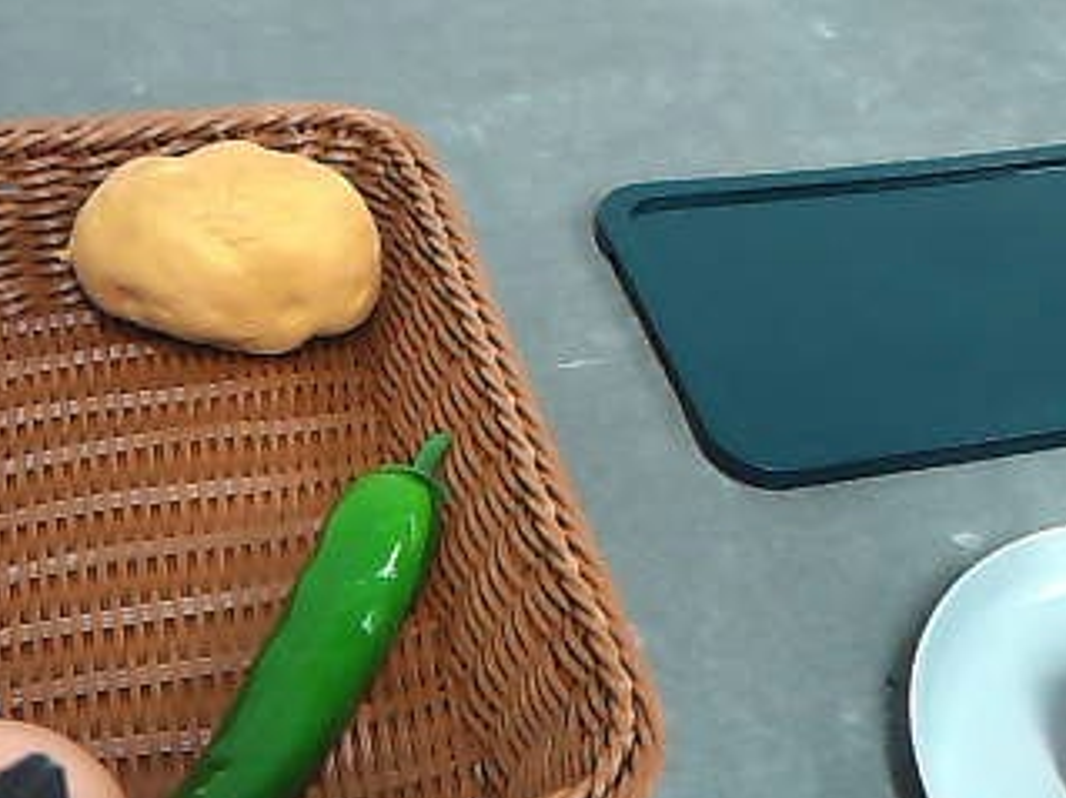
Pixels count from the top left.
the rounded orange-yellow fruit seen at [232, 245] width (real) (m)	0.064
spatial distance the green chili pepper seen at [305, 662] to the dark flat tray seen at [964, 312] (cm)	30.9
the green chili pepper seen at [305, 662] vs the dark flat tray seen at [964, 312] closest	green chili pepper
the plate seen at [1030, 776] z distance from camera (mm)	436
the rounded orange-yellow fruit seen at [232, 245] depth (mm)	460
